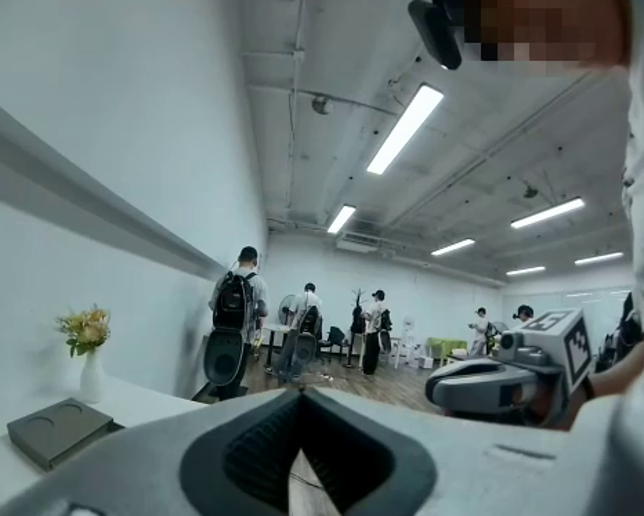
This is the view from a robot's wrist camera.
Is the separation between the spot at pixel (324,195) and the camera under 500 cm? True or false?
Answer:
true
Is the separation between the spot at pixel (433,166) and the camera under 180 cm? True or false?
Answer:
false
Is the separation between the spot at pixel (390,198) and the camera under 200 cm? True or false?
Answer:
false
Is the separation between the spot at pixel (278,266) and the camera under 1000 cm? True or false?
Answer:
true
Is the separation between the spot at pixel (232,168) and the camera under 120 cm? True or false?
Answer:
false
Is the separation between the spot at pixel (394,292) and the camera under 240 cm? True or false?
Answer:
false
